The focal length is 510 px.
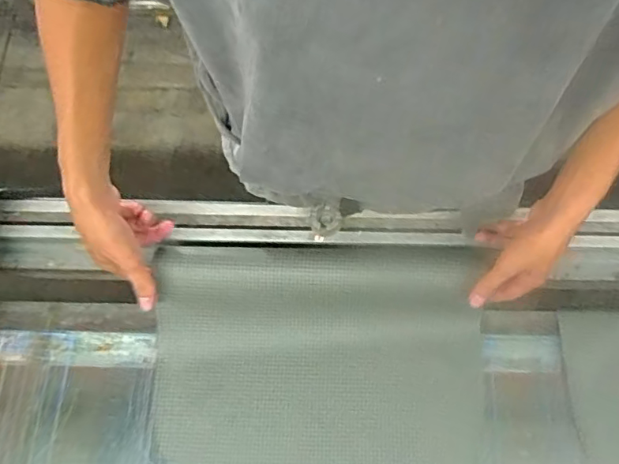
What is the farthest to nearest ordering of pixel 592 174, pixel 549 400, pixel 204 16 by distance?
1. pixel 549 400
2. pixel 592 174
3. pixel 204 16

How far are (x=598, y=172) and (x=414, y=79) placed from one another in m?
0.212

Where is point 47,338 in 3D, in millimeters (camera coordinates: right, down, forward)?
(-312, 128, 643)

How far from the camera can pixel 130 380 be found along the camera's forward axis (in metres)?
0.621

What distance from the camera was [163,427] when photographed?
59.7 cm

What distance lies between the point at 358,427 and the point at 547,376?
0.236 metres

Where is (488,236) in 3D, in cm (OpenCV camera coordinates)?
(20.4, 0.5, 55.9)

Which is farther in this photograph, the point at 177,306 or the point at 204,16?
the point at 177,306

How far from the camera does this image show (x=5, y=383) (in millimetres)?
628

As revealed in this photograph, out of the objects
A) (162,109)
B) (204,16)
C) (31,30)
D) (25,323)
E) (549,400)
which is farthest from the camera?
(31,30)

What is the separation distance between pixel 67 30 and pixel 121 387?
392mm

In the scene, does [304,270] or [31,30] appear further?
[31,30]

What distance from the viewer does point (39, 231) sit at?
665mm

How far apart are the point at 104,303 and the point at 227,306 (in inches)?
5.97

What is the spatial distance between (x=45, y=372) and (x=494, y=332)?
21.23 inches

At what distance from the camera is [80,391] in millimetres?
622

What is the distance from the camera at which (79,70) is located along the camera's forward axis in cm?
46.3

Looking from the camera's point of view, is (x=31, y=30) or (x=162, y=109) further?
(x=31, y=30)

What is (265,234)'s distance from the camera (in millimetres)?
628

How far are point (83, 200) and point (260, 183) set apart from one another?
0.171 metres

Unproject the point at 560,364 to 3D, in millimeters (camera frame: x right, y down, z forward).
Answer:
(304, 161, 586)

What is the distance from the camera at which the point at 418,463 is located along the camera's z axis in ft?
1.868

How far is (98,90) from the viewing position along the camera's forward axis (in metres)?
0.478
